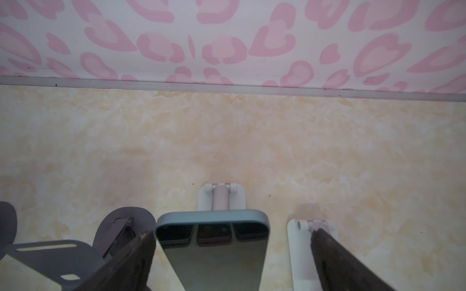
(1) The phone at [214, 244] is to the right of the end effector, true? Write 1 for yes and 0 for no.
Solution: 0
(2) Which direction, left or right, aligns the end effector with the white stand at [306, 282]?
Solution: Right, no doubt.
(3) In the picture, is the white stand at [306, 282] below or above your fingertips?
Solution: The white stand at [306, 282] appears below the fingertips in the picture.
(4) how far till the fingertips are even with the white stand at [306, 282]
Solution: Around 1.8 in forward.
